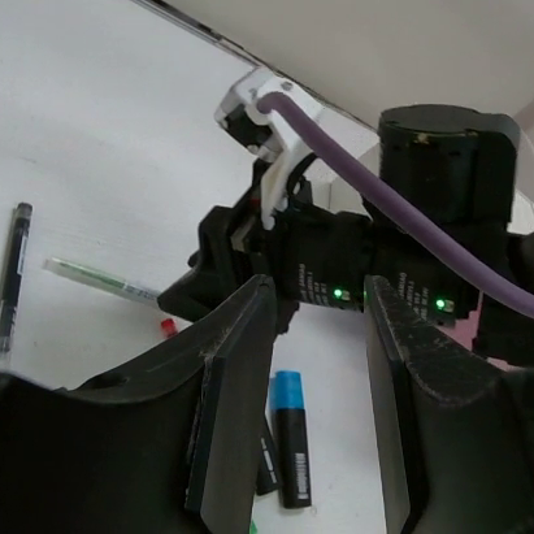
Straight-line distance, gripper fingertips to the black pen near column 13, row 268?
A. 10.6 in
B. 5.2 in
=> A. 10.6 in
